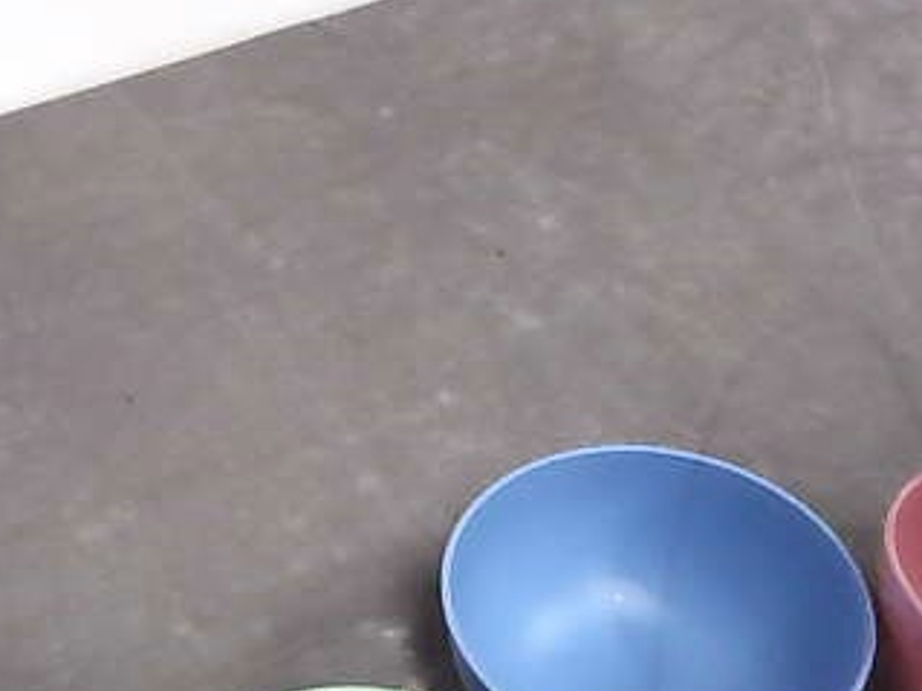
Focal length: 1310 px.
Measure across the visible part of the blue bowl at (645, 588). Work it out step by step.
Real span ≈ 14.6 cm
Edge pixels: (442, 587), (875, 644)
Apparent span = sqrt((875 - 442)^2 + (644 - 587)^2) = 437 px
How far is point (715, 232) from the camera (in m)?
0.725
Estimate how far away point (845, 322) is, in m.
0.671
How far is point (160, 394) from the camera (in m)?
0.649
